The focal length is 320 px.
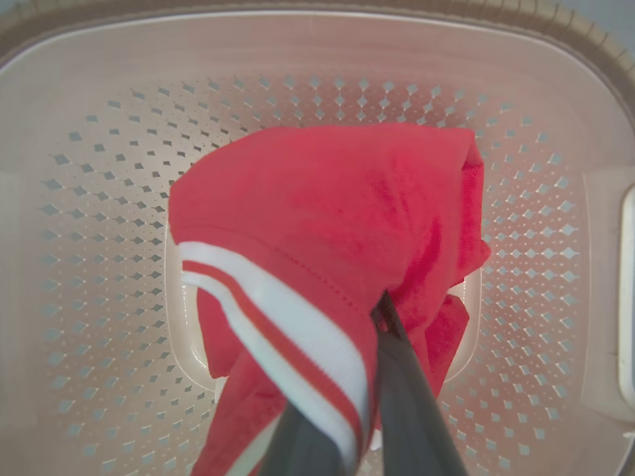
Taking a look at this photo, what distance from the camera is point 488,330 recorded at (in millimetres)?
254

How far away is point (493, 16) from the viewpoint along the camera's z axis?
0.395 feet

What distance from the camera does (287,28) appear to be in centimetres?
16.4

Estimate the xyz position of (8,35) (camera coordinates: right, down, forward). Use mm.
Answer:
(-147, -97, 166)

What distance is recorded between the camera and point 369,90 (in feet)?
0.64

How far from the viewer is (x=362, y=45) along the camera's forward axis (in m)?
0.17

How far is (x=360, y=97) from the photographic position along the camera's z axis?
0.657 feet

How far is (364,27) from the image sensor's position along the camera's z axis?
0.510 ft

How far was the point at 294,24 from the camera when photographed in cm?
16.2

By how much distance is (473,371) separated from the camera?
25.2cm
